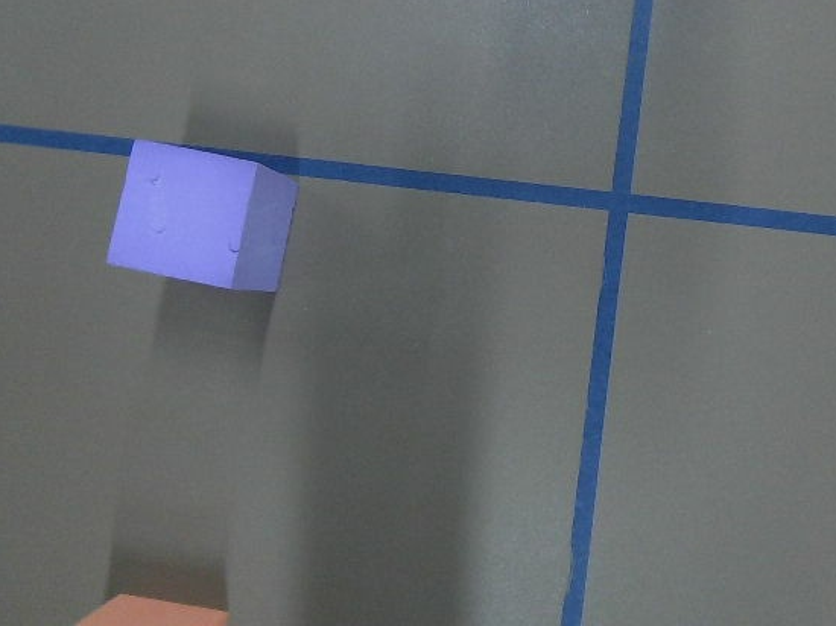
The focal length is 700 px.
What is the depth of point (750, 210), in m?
0.37
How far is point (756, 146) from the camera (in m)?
0.38
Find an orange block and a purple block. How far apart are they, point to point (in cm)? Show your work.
Orange block: at (122, 603), depth: about 36.3 cm
Purple block: at (202, 216), depth: about 32.7 cm
Difference across the image: about 20.6 cm
Depth difference = 36.3 - 32.7 = 3.6 cm
Total distance = sqrt(difference across the image^2 + depth difference^2) = sqrt(20.6^2 + 3.6^2) = 20.9 cm
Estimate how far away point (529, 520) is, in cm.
36.7
